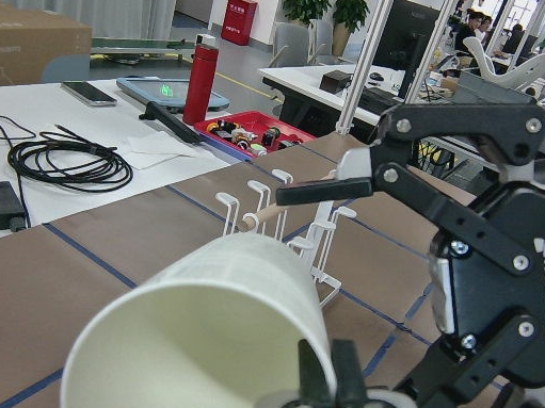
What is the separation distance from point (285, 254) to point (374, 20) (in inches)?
48.41

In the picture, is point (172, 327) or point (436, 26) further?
point (436, 26)

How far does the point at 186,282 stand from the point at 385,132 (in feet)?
0.305

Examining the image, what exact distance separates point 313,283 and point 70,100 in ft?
4.290

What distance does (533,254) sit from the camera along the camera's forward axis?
7.09 inches

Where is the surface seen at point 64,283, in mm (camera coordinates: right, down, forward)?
(-256, 99, 626)

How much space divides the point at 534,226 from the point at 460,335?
49 mm

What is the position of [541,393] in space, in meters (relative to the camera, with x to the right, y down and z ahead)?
(0.107, 0.076, 0.193)

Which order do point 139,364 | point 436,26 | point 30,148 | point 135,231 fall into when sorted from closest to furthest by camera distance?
point 139,364 → point 135,231 → point 30,148 → point 436,26

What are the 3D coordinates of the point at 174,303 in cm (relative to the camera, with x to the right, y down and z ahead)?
(-3.9, 3.9, 19.8)

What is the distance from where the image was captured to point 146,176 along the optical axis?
108.4 centimetres

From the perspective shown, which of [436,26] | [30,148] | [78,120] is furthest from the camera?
[436,26]

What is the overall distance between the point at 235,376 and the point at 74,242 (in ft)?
1.857

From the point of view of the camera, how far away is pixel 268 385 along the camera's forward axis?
7.60 inches

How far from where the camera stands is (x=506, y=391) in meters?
0.200

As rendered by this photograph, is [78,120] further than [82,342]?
Yes

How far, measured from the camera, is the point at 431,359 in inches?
7.96

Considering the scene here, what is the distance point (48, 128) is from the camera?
3.814 ft

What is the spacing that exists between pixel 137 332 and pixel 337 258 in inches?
27.13

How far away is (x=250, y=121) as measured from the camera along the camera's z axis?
150.8 cm

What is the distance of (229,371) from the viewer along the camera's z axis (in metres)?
0.202

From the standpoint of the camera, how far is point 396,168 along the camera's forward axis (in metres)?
0.180

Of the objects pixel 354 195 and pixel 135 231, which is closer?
pixel 354 195
